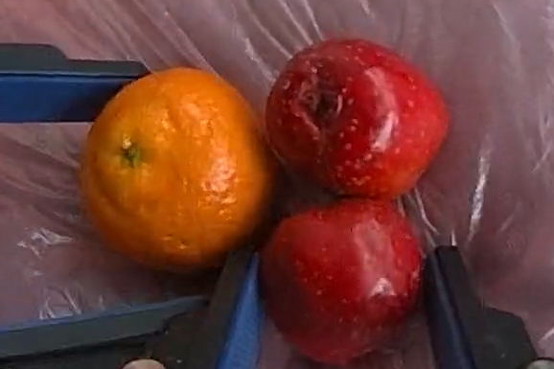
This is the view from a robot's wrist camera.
To grasp the red apple, what opening width is needed? Reply in plain English. 0.030 m, roughly.
Distance of the red apple from the lens? Reply in plain English. Roughly 0.102 m from the viewpoint.
